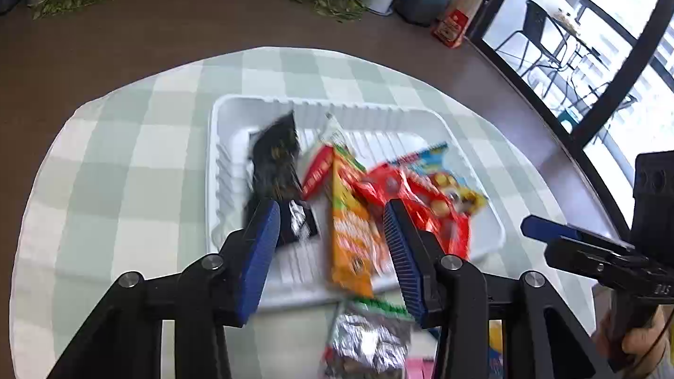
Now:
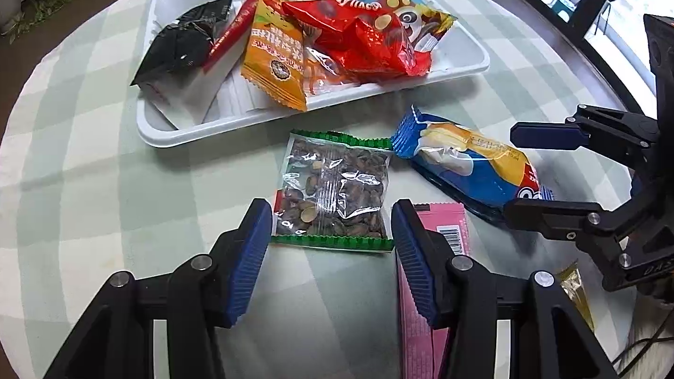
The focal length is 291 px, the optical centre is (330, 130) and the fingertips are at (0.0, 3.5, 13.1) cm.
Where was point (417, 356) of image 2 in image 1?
out of view
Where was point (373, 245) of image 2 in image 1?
out of view
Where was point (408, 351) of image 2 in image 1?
out of view
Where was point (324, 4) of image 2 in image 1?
[389, 180]
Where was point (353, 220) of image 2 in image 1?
[382, 372]
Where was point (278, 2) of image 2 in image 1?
[349, 171]
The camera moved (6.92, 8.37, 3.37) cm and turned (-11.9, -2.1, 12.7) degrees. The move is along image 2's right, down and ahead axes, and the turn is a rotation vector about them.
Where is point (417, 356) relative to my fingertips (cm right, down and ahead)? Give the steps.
Same point in image 1: out of view, so can't triangulate
Depth ≈ 11.8 cm
Right of the camera ≈ 4.8 cm
Down from the camera ≈ 12.4 cm
Offset = (right, down, depth) - fingertips = (4.8, 12.4, 11.8) - (0.0, 3.5, 13.1) = (4.8, 8.9, -1.3) cm
If I closed now, would that point be between the fingertips? no
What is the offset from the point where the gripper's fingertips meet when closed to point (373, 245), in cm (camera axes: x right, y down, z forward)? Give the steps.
Same point in image 1: out of view, so can't triangulate
Depth ≈ 15.4 cm
Right of the camera ≈ 2.5 cm
Down from the camera ≈ 6.5 cm
Offset = (right, down, depth) - fingertips = (2.5, 6.5, 15.4) - (0.0, 3.5, 13.1) = (2.5, 3.0, 2.3) cm
If I closed now, would that point be between the fingertips? no
